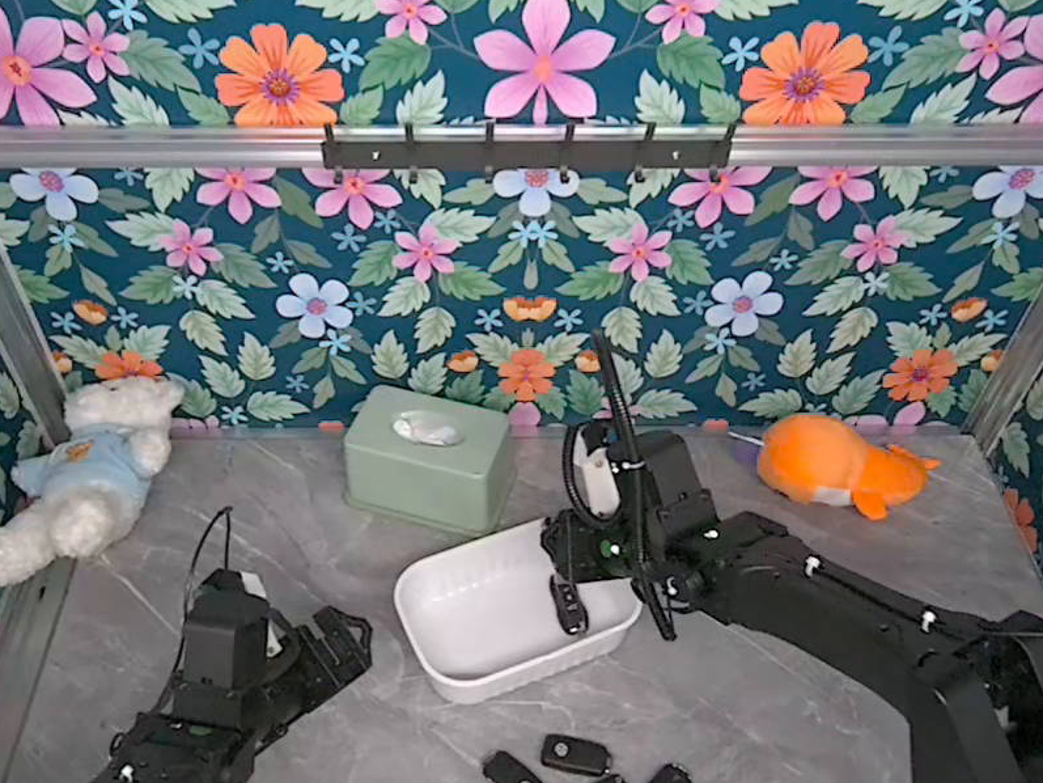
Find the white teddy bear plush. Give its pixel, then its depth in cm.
(81, 496), 97.4 cm
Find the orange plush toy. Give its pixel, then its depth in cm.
(804, 456), 110.4 cm
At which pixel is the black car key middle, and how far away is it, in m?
(573, 754), 0.941 m
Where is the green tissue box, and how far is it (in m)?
(414, 458), 1.086 m
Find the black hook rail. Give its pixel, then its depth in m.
(411, 151), 0.938 m
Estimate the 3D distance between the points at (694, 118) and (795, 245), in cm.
20.3
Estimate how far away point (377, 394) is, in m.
1.15
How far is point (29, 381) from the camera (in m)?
1.16
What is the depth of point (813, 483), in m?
1.10
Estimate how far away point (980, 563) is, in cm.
110.9
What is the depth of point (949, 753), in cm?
51.3
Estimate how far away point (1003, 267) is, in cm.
107.5
